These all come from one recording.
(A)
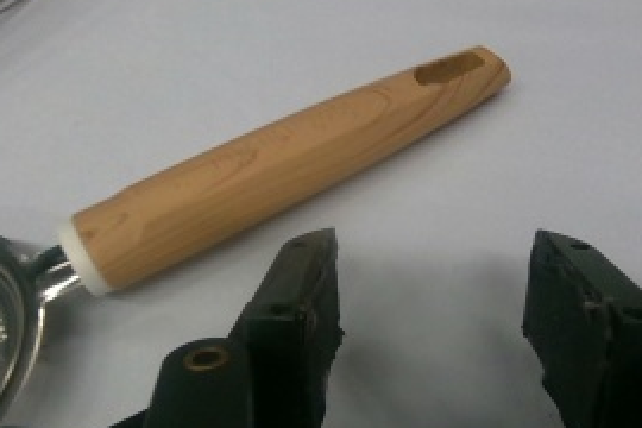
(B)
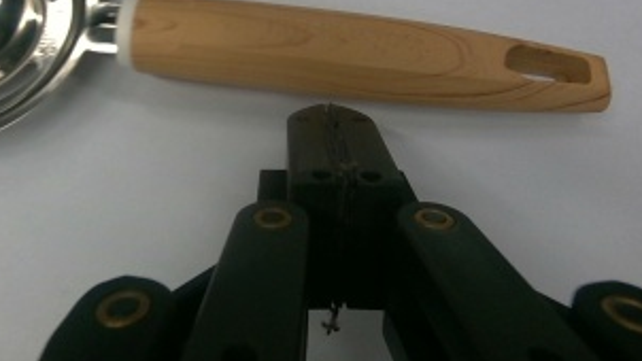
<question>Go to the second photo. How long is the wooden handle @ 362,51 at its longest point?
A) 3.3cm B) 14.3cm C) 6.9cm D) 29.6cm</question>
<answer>B</answer>
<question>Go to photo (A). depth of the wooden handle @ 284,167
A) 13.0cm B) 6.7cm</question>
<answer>A</answer>
